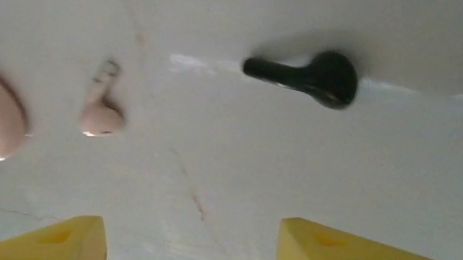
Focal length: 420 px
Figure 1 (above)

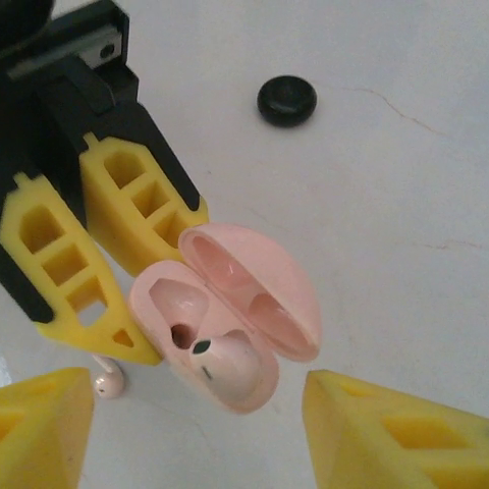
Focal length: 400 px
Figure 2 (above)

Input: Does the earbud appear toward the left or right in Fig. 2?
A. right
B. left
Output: B
